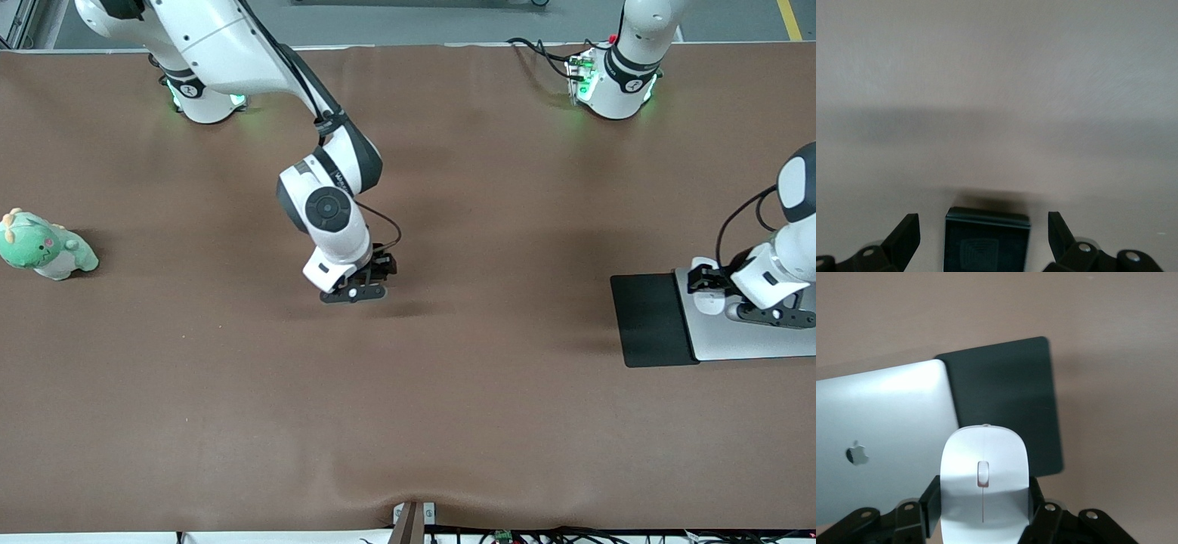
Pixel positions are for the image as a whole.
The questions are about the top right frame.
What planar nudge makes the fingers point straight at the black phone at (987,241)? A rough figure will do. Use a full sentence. The end effector points straight at the black phone at (987,241) after shifting 0.00 m right and 0.03 m down.
